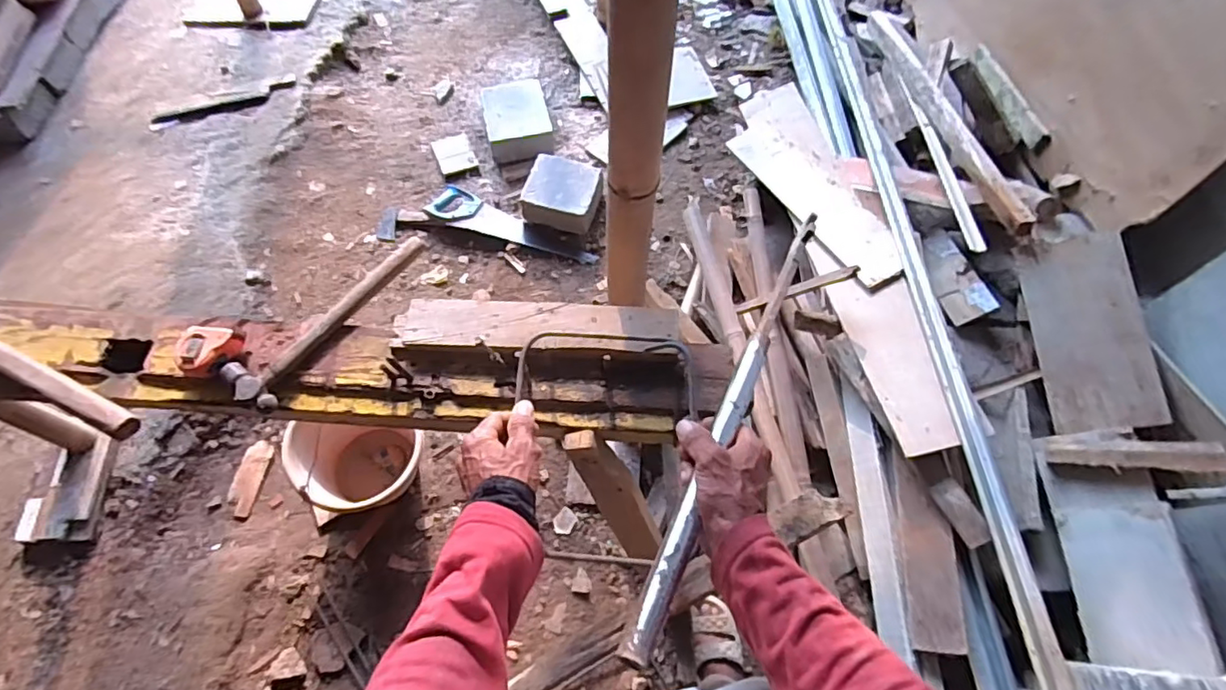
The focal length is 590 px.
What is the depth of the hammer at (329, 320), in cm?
70.3
